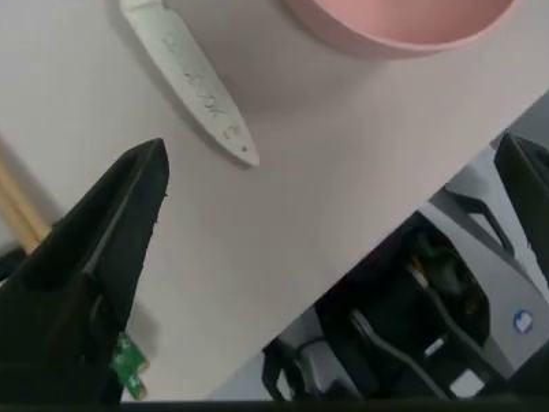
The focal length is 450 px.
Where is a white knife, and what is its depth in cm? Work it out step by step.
Pixel: (161, 30)
Endpoints: (147, 50), (185, 25)
Size in the image = sqrt((185 - 147)**2 + (50 - 25)**2) = 45 px
True size ~ 2.6 cm
Depth = focal length * true size / size in the image = 450 * 2.6 / 45 = 26.0 cm
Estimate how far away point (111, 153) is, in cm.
24.7
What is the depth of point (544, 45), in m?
0.329
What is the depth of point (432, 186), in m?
0.290
